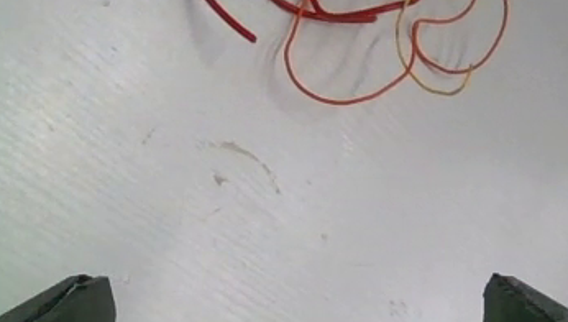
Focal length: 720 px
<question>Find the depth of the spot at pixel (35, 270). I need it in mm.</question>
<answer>271 millimetres.</answer>
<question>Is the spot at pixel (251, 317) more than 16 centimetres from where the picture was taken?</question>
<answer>Yes.</answer>
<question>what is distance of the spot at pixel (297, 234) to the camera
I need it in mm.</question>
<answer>330 millimetres.</answer>
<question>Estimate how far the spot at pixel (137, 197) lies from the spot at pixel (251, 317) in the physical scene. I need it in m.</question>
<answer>0.075 metres.</answer>
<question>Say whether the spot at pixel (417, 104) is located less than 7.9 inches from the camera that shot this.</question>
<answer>No.</answer>
